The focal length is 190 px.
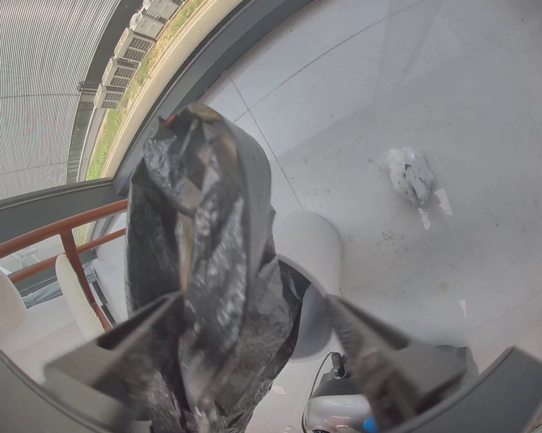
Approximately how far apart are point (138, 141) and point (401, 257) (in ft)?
2.796

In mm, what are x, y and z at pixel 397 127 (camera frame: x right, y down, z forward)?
(244, -163, 299)

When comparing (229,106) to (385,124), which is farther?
(229,106)

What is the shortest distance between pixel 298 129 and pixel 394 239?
0.308 metres

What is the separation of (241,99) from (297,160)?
209mm

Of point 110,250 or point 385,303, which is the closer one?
point 385,303

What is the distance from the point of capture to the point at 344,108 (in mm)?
328

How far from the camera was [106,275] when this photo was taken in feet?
4.447

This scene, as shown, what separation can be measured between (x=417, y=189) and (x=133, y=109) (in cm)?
74.9

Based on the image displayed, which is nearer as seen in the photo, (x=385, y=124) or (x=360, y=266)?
(x=385, y=124)

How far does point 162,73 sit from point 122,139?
0.309m

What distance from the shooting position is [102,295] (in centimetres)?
167.5

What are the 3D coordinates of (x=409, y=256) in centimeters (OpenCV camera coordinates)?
(29.7, 8.9, 35.1)

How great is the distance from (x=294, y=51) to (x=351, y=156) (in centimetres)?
26.5

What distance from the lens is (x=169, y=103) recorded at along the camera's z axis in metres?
0.443

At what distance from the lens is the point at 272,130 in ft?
1.319

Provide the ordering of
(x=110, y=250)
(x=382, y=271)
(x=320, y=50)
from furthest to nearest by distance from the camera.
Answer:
(x=110, y=250) → (x=382, y=271) → (x=320, y=50)

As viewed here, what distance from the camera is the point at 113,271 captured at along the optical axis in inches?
47.85

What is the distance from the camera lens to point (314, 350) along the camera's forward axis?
0.777 feet

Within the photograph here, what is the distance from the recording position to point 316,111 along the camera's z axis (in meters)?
0.352

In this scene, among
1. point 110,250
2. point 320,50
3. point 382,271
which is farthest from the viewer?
point 110,250

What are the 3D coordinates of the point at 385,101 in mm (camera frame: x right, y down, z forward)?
(225, -215, 293)

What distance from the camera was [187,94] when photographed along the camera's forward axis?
16.46 inches
